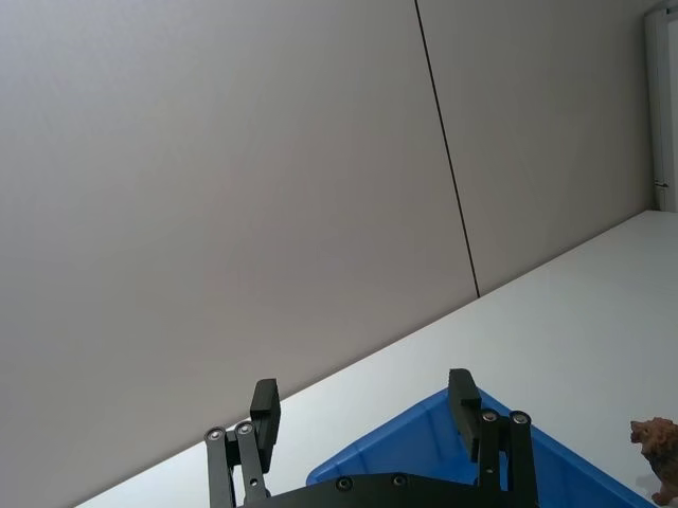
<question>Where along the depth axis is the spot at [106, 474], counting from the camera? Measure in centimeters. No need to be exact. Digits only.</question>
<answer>50</answer>
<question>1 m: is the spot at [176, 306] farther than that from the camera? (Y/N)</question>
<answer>N</answer>
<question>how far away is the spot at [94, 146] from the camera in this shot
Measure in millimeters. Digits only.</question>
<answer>437</answer>
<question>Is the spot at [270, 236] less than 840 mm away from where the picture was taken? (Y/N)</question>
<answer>Y</answer>
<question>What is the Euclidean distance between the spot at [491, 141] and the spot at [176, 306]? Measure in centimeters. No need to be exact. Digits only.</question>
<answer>51</answer>
